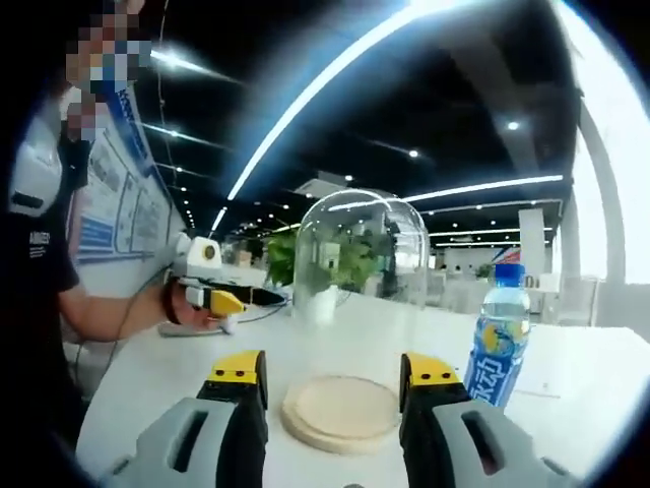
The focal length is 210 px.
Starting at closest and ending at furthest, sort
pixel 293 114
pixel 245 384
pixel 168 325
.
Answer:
pixel 245 384 < pixel 168 325 < pixel 293 114

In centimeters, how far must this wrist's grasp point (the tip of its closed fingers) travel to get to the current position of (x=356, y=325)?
59.6

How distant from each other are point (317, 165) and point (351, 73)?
6.653ft

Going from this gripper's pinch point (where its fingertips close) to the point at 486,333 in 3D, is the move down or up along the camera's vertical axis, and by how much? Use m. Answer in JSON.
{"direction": "down", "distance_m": 0.030}

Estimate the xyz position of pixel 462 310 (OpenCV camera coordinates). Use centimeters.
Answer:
(65.8, 30.7, 93.4)

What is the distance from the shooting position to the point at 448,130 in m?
2.394

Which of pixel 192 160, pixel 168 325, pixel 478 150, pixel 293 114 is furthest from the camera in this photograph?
pixel 192 160

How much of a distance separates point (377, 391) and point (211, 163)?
4467mm

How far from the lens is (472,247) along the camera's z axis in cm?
449.3

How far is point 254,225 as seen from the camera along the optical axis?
5.081 meters

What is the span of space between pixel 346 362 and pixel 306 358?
8.3cm

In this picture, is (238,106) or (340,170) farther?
(340,170)

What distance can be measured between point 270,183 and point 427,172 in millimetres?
3185

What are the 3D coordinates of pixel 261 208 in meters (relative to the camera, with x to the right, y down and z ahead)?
(-1.829, -1.052, 5.154)

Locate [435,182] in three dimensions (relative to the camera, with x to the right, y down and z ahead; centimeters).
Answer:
(195.6, -131.9, 370.3)

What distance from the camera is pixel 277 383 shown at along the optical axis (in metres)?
0.283

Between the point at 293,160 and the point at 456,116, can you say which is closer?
the point at 456,116

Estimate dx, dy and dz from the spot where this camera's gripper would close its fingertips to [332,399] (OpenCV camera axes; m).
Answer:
(-0.013, 0.143, 0.111)

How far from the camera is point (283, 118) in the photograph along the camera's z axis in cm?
213.8

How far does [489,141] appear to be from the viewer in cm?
230.7

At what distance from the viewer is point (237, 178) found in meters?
4.038

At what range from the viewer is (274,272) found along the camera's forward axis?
2.059 ft

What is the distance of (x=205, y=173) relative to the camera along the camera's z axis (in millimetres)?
3790

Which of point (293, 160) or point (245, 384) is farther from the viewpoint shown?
point (293, 160)

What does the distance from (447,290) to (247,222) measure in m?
5.045

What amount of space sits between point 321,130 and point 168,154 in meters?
3.066

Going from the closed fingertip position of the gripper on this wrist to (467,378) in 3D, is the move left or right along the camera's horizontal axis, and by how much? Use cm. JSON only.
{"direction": "right", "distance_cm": 14.4}
